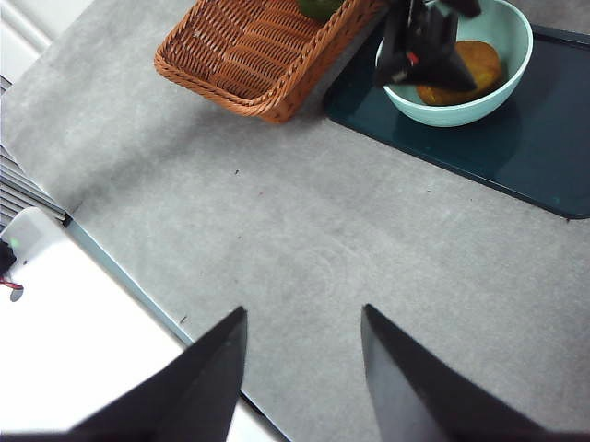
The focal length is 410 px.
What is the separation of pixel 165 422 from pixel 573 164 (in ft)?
1.150

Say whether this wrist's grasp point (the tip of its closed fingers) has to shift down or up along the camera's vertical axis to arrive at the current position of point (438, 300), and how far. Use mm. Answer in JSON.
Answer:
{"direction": "down", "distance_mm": 32}

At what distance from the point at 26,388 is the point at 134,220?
0.195 meters

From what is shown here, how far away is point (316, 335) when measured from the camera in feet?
1.109

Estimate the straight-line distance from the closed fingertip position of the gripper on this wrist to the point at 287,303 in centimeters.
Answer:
24.0

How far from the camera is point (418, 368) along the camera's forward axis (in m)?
0.084

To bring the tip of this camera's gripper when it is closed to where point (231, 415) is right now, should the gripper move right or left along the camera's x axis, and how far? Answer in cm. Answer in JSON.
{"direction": "left", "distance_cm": 1.9}

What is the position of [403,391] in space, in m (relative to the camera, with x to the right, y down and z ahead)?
(0.020, 0.035, 0.084)

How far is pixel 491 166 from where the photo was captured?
343mm

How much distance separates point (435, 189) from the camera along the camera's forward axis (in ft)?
1.168

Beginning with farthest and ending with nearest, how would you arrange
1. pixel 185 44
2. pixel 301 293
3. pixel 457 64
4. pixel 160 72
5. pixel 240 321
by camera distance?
pixel 185 44 → pixel 160 72 → pixel 301 293 → pixel 457 64 → pixel 240 321

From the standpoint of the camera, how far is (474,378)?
0.288 meters

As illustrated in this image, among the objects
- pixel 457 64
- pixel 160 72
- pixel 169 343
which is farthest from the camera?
pixel 160 72

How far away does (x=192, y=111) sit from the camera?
0.504m

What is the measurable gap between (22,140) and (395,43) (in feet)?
1.820

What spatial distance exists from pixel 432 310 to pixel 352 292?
0.064m

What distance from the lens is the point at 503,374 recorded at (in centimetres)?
28.3

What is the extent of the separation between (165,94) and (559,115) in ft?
1.437

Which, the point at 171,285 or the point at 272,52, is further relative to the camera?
the point at 272,52

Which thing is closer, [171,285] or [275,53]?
[171,285]

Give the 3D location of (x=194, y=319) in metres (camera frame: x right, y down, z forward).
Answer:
(-0.100, 0.091, 0.383)

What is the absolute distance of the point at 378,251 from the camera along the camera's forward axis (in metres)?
0.350

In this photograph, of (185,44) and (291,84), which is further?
(185,44)

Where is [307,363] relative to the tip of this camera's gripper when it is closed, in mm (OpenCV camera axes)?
(3, 85, 208)

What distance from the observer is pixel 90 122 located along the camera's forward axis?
1.852ft

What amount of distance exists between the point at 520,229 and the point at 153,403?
0.312 metres

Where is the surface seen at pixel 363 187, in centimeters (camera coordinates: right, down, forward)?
(5.6, -3.0, 38.0)
